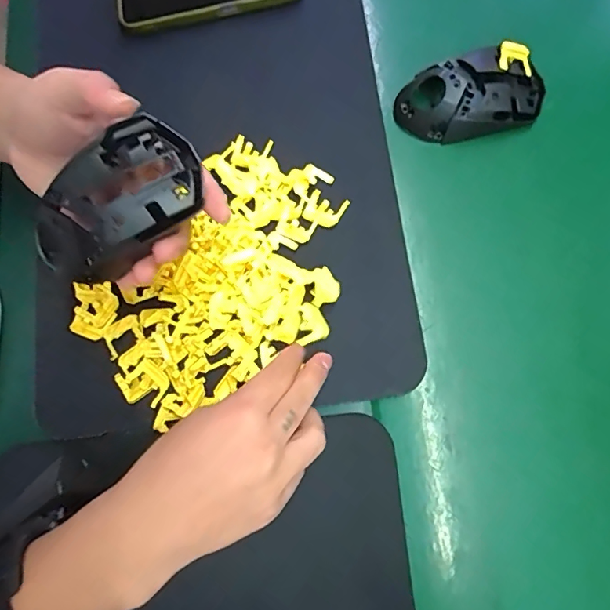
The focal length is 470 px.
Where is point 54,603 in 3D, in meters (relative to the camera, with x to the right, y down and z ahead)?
(-0.128, 0.152, 0.238)

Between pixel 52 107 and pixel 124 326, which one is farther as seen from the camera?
pixel 124 326

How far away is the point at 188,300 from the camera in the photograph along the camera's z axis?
35.3 centimetres

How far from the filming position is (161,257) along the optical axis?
26.9 centimetres

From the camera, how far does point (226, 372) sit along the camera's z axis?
1.115ft

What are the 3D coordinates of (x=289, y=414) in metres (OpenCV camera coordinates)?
(-0.009, 0.065, 0.278)

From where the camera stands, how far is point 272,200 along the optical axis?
0.366m

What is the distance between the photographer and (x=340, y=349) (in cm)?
34.0

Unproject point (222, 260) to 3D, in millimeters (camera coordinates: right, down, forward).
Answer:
(-60, -32, 337)

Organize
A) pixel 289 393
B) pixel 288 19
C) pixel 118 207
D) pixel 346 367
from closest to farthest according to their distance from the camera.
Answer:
pixel 118 207
pixel 289 393
pixel 346 367
pixel 288 19

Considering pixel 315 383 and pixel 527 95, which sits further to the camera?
pixel 527 95

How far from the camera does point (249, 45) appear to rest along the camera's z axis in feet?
1.388

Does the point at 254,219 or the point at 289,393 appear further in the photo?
the point at 254,219

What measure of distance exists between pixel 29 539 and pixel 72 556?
34mm

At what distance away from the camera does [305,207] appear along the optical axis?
36.5 cm

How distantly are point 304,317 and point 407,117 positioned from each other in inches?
7.41

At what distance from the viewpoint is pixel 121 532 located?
0.809ft

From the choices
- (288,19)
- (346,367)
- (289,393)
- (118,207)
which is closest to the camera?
(118,207)

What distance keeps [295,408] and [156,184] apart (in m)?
0.152

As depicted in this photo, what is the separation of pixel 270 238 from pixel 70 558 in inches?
9.36

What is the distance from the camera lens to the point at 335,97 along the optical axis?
0.409 m

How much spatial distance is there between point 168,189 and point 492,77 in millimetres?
271

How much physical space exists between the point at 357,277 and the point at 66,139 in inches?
8.25
